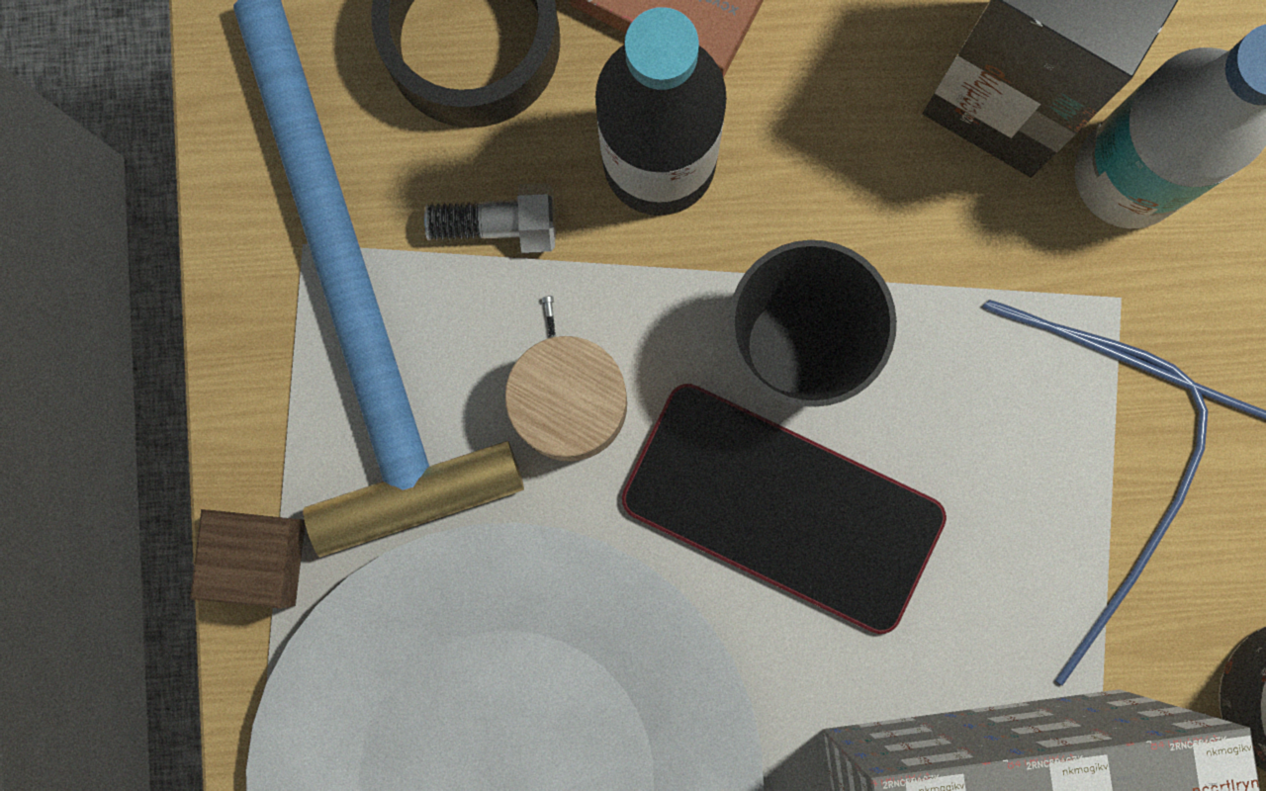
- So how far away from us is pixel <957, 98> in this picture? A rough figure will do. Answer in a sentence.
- In camera coordinates, pixel <957, 98> has a depth of 37 inches.
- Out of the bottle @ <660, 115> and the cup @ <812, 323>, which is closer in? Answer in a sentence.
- In the comparison between the bottle @ <660, 115> and the cup @ <812, 323>, the closer to the camera is the bottle.
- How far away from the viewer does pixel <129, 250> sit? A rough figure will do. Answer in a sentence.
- From where the picture was taken, pixel <129, 250> is about 71 inches away.
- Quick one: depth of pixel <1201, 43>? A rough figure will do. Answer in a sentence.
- From where the picture was taken, pixel <1201, 43> is about 40 inches away.
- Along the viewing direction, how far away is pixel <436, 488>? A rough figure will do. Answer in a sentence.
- The camera's distance to pixel <436, 488> comes out to 38 inches.
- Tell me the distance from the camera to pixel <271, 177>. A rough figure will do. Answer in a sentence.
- In camera coordinates, pixel <271, 177> has a depth of 40 inches.
